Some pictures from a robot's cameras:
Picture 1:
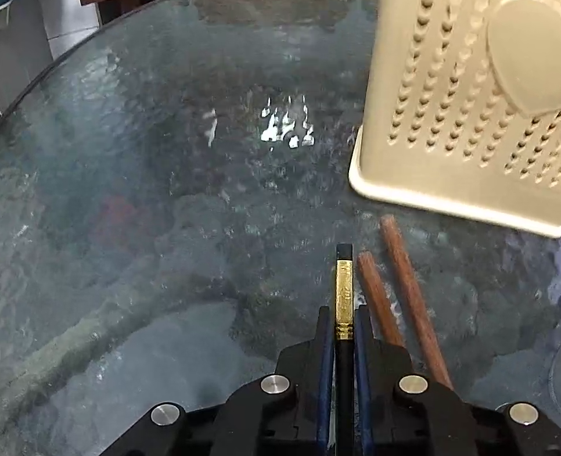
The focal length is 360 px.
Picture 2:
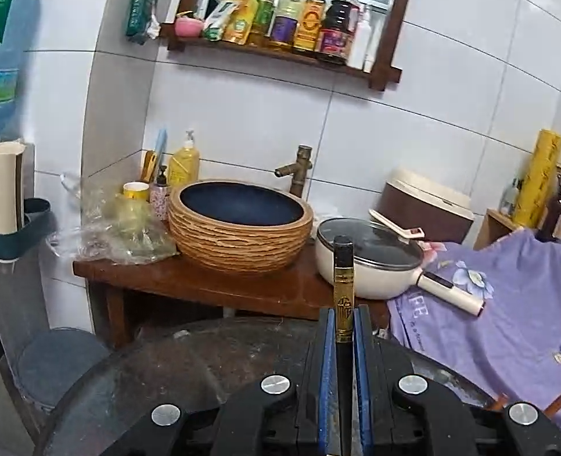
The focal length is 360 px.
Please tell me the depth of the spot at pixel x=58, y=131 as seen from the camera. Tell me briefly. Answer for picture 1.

23.3 cm from the camera.

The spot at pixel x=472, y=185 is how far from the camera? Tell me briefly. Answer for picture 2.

I'd estimate 118.1 cm.

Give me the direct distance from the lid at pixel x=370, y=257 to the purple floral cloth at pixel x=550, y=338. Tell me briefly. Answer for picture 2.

They're about 52.7 cm apart.

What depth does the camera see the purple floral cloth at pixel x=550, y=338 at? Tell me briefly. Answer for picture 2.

I'd say 68.1 cm.

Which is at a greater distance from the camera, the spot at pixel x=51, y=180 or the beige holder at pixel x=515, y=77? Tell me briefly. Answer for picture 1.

the spot at pixel x=51, y=180

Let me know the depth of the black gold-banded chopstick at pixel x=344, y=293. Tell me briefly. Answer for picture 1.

12.5 cm.

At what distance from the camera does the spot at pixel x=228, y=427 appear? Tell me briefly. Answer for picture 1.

6.7 cm, roughly.

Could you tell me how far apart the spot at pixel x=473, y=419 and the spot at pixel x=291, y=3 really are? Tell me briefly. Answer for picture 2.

My estimate is 110.5 cm.

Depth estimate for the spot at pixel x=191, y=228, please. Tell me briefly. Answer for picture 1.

Estimated at 17.5 cm.

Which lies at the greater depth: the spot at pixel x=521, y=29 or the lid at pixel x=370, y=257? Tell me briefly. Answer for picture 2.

The spot at pixel x=521, y=29 is farther.

